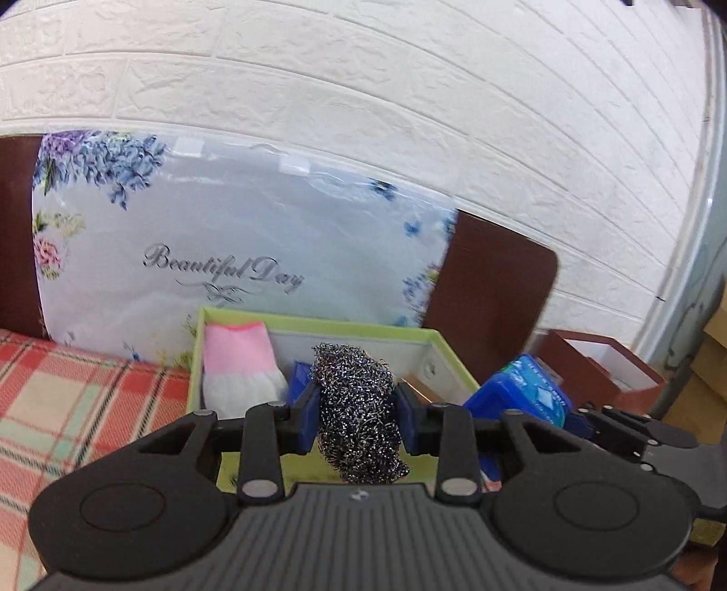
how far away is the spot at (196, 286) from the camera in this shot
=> Roughly 32.7 cm.
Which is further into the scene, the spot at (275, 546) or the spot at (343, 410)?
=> The spot at (343, 410).
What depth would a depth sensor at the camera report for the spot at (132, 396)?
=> Roughly 28.6 cm.
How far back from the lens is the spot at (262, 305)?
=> Roughly 35.4 cm.
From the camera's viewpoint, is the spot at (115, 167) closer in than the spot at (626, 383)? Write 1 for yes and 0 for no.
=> 1
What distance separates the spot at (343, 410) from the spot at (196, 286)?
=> Roughly 26.0 cm.
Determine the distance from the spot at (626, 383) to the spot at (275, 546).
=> Roughly 78.8 cm.
